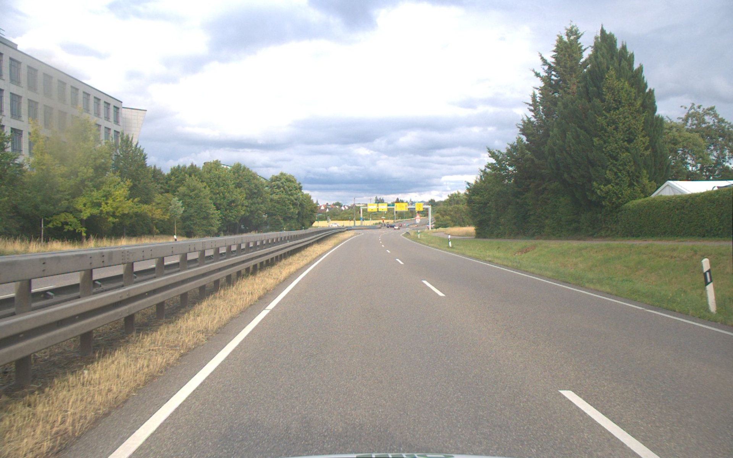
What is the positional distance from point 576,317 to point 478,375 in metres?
4.76

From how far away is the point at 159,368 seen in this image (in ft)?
20.9

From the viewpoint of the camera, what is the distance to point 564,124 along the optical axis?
127ft

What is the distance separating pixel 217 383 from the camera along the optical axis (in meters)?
6.03

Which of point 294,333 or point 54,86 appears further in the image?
point 54,86

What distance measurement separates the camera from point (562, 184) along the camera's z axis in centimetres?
4084

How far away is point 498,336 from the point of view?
8.70 metres

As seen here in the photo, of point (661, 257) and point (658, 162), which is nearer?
point (661, 257)

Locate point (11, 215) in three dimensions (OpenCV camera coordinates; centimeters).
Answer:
(-2286, -58, 3902)

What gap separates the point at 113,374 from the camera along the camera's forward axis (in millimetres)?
5903

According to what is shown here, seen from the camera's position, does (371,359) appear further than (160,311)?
No

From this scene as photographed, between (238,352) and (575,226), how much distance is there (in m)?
37.4

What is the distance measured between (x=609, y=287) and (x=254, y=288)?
869 centimetres

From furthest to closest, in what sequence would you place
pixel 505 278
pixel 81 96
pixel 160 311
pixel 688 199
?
pixel 81 96 → pixel 688 199 → pixel 505 278 → pixel 160 311

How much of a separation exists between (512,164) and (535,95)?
9252mm

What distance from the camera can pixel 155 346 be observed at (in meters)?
7.40

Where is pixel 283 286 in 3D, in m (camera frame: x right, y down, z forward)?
(-2.26, 1.47, 15.57)

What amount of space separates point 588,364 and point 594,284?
9621 millimetres

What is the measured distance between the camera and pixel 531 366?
683 centimetres

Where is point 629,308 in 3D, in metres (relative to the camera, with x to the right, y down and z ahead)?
(4.92, 1.52, 11.81)

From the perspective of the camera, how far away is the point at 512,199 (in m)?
54.6

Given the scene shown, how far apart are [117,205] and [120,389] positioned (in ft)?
161

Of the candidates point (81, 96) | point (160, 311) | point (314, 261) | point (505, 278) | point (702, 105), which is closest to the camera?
point (160, 311)
